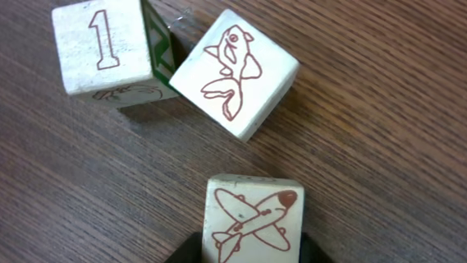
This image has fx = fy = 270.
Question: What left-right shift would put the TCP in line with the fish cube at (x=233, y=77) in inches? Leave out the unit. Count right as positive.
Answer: -0.2

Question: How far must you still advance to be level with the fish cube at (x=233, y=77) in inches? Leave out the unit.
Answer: 0.5

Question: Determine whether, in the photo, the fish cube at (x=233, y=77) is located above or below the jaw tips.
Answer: above

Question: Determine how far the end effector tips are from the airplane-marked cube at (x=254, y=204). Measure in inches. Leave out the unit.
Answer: 0.8

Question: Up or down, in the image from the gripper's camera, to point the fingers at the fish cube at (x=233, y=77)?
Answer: up

